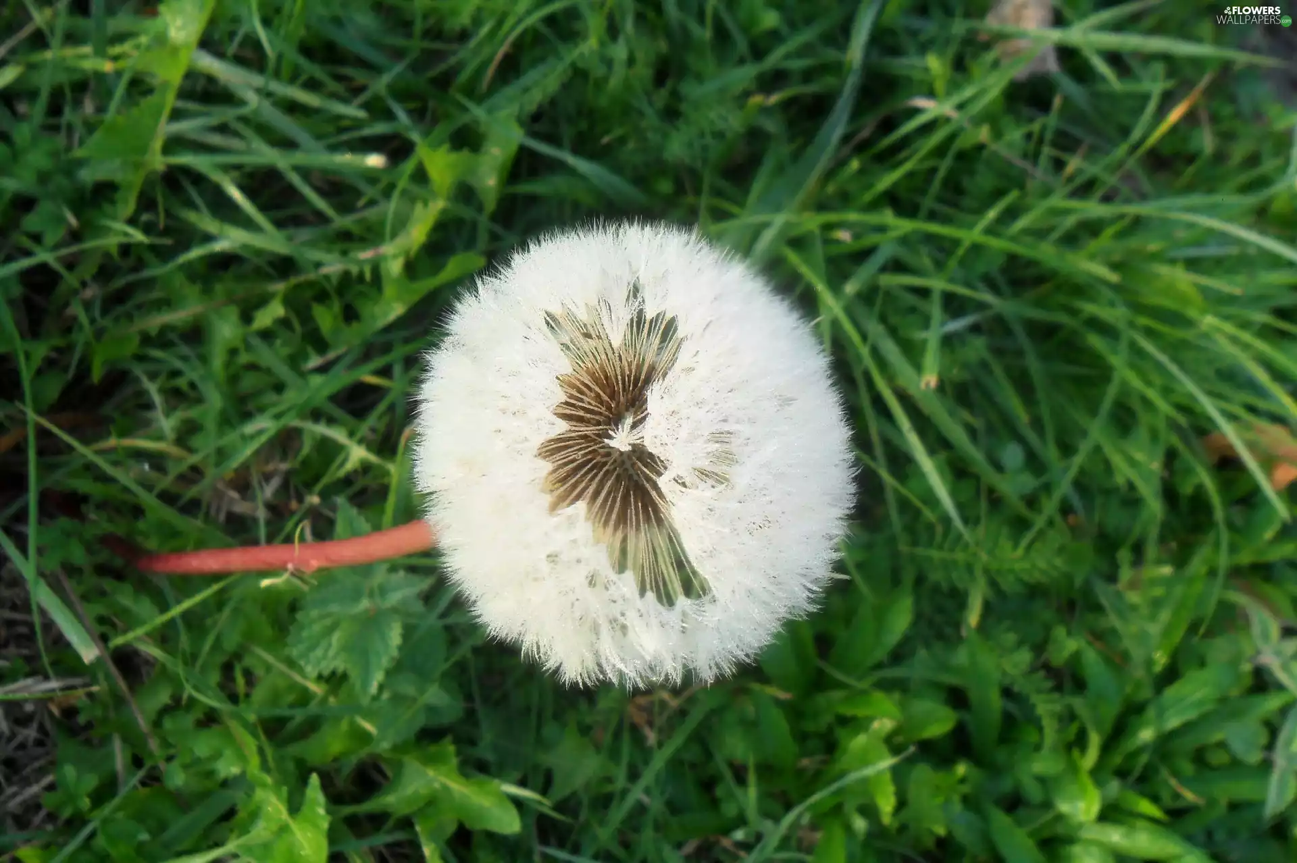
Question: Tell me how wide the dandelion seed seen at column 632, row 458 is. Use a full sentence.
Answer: The physical width of the dandelion seed seen at column 632, row 458 comes out to 4.5 centimetres.

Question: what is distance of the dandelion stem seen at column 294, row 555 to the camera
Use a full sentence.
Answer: From the viewpoint of this photo, the dandelion stem seen at column 294, row 555 is 12.9 centimetres away.

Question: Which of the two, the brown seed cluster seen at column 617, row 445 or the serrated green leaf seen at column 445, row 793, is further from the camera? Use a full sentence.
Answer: When the brown seed cluster seen at column 617, row 445 and the serrated green leaf seen at column 445, row 793 are compared by camera distance, the farther is the serrated green leaf.

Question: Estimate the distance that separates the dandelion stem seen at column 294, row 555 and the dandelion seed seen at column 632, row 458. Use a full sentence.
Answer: The real-world distance between the dandelion stem seen at column 294, row 555 and the dandelion seed seen at column 632, row 458 is approximately 4.5 centimetres.

